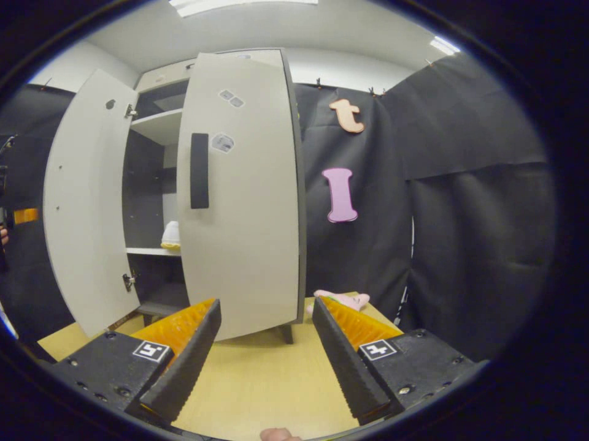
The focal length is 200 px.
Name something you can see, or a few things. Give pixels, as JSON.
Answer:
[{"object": "pink plush toy", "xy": [343, 299]}, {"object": "grey shoe cabinet", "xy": [162, 75]}]

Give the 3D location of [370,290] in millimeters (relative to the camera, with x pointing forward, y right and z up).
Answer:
(1024, 459, -450)

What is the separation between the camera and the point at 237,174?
0.362m

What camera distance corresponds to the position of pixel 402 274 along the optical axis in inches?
40.73

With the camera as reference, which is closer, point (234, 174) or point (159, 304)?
point (234, 174)

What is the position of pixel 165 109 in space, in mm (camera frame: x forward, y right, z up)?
(555, -507, 542)

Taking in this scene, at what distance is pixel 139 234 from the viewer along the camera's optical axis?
1.562 ft

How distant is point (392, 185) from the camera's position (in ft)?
3.347

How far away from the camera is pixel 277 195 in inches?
16.02

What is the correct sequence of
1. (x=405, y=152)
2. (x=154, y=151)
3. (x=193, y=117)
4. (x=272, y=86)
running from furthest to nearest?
1. (x=405, y=152)
2. (x=154, y=151)
3. (x=272, y=86)
4. (x=193, y=117)

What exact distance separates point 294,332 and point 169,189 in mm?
751

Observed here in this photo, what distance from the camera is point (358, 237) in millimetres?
1006

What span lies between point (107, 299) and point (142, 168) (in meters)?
0.496

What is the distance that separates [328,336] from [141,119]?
28.58 inches

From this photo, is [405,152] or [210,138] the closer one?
[210,138]

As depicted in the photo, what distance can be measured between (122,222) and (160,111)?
21.53 inches

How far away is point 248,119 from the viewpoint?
366mm

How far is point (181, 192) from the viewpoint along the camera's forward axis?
308mm
